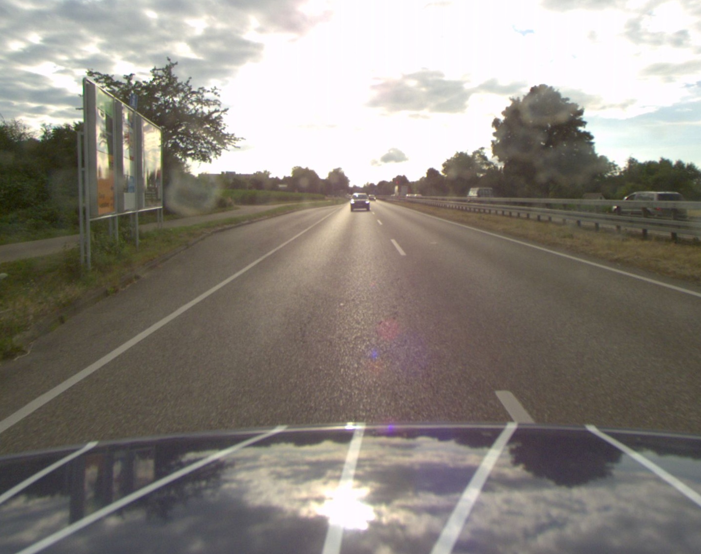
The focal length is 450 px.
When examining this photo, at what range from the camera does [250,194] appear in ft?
179

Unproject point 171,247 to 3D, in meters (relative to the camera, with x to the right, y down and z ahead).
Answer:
(-5.30, -0.93, 13.55)

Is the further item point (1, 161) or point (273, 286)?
point (1, 161)

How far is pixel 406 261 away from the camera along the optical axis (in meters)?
10.8

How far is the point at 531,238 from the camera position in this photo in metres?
14.3

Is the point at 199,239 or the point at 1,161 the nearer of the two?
the point at 199,239

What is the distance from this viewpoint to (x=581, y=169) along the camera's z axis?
4389 cm

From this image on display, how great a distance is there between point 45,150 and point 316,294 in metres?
26.0

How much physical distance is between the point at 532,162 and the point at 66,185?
134 feet

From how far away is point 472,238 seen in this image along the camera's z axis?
50.4 feet

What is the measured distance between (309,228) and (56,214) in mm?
10696

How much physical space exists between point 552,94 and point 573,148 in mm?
6591

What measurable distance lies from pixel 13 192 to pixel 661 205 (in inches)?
895

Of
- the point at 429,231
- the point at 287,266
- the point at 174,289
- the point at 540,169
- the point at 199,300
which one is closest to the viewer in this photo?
the point at 199,300

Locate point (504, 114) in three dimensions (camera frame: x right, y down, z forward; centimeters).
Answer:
(1730, -1802, 4719)

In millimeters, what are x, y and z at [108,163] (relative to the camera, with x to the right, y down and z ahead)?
(-5867, -2766, 10742)

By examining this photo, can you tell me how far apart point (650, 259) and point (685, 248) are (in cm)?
345

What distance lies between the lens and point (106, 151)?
10740 millimetres

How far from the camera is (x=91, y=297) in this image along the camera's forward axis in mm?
7382

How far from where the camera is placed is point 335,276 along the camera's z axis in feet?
30.6

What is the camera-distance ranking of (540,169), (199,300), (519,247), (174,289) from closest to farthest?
(199,300), (174,289), (519,247), (540,169)

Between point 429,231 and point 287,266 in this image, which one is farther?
point 429,231

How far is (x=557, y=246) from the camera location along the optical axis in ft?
40.1
